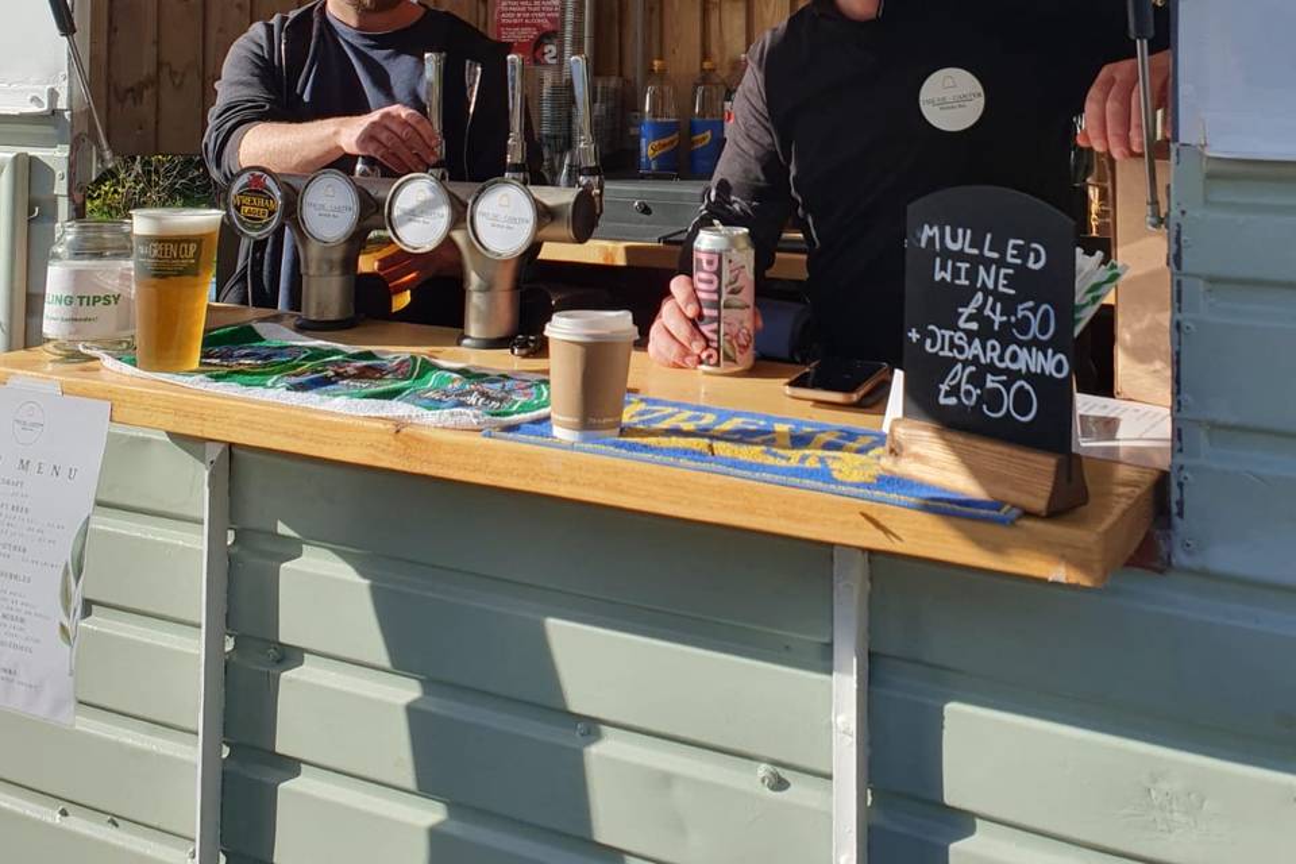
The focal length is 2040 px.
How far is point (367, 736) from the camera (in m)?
2.016
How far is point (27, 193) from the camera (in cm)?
246.7
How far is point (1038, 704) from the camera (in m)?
1.713
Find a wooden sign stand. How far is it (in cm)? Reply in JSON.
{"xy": [986, 469], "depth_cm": 163.0}
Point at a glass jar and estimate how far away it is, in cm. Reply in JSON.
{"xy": [91, 290], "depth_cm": 208.2}
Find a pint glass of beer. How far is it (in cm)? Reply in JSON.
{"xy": [172, 285], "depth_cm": 198.3}
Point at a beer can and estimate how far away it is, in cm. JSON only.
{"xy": [726, 297], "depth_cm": 207.0}
